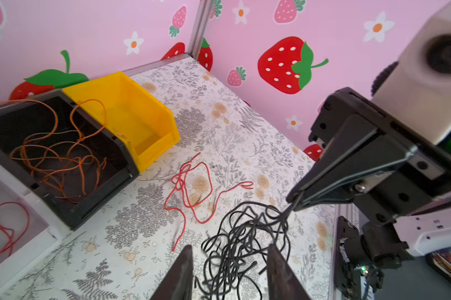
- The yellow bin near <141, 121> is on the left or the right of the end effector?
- Should be left.
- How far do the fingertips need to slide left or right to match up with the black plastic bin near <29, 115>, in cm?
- 31.0cm to the left, more or less.
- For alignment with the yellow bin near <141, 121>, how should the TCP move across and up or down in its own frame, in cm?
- It's 21.2cm to the left and 5.7cm down in the gripper's frame.
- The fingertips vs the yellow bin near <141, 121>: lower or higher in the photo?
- In the photo, the fingertips appear lower than the yellow bin near <141, 121>.
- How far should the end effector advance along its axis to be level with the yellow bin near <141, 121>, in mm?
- I'd say 365mm.
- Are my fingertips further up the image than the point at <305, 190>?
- No.
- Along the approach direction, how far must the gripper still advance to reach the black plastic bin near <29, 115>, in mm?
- 219mm.
